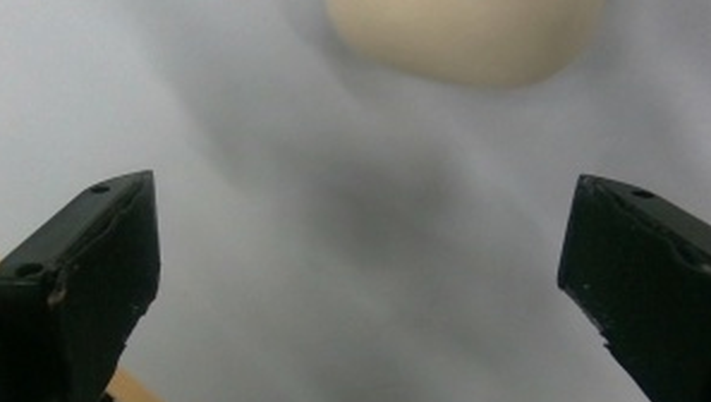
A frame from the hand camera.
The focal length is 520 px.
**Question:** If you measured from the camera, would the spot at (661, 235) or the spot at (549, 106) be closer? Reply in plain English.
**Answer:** Checking the spot at (661, 235) against the spot at (549, 106), the one with less depth is the spot at (661, 235).

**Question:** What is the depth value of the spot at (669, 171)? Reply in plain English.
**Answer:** Along the camera's viewing axis, the spot at (669, 171) is 14 cm out.

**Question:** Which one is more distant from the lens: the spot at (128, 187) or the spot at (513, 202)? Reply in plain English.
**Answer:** In terms of distance to the camera, between the spot at (128, 187) and the spot at (513, 202) the larger belongs to the spot at (513, 202).

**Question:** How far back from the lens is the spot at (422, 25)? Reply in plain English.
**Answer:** From the lens, the spot at (422, 25) is about 10 cm away.

